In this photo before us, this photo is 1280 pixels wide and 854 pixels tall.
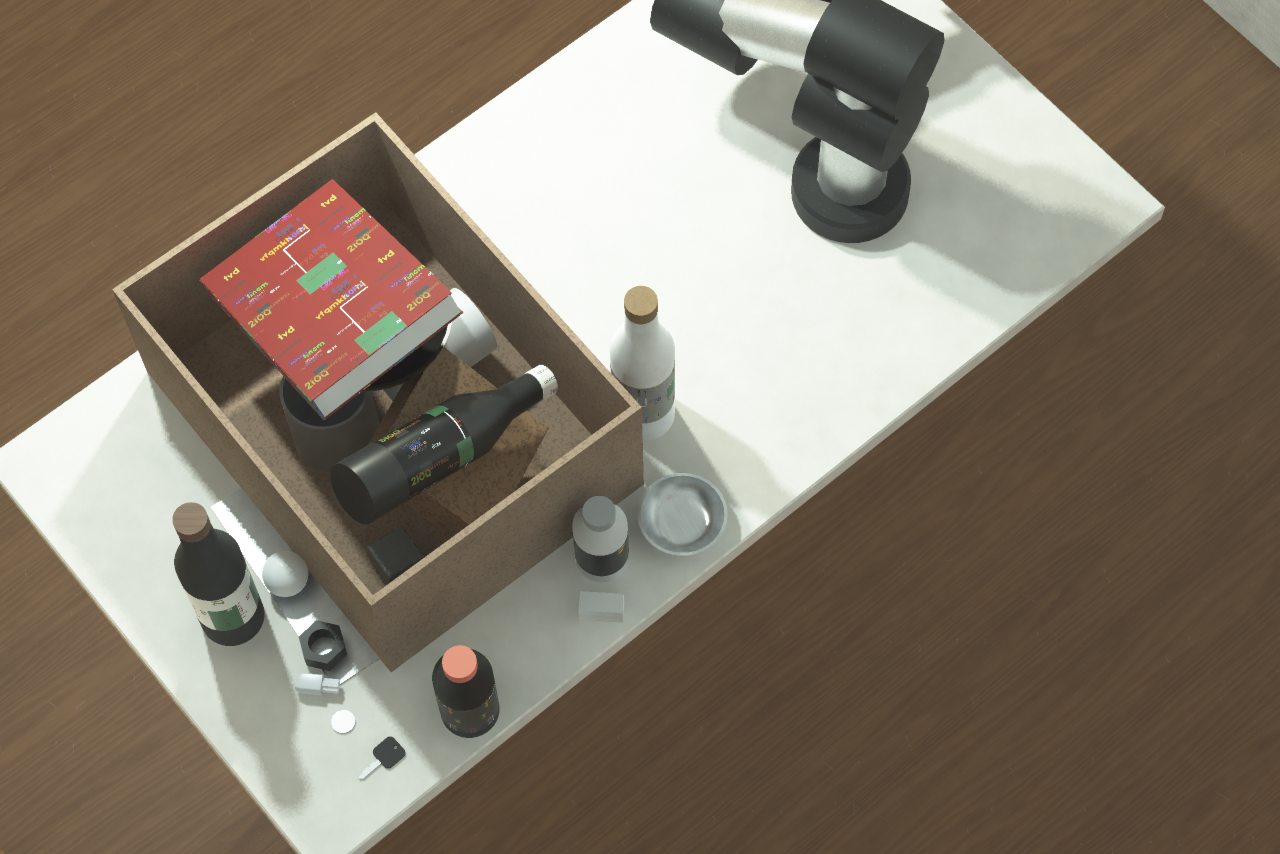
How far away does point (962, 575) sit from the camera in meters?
3.231

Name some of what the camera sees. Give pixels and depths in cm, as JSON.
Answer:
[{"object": "plug", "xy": [316, 684], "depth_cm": 232.9}]

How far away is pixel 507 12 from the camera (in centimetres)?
360.4

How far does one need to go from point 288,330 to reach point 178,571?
23.6cm

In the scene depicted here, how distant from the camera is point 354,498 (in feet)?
7.293

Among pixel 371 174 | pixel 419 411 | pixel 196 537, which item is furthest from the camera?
pixel 371 174

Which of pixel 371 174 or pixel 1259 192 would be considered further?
pixel 1259 192

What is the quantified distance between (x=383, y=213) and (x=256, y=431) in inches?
10.39

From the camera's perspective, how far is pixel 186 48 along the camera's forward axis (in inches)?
141.13

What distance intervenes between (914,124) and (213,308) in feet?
2.288

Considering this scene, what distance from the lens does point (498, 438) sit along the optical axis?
90.37 inches

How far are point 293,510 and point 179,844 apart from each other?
0.995m

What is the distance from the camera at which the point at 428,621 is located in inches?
91.21

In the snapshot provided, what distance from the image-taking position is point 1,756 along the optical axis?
3144 millimetres

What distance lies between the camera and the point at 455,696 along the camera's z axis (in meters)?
2.236

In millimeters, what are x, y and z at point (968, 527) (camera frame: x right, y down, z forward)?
(420, 129, 3259)

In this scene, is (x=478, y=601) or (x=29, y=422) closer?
(x=478, y=601)

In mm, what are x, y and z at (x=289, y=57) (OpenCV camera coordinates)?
(-492, -519, 3576)
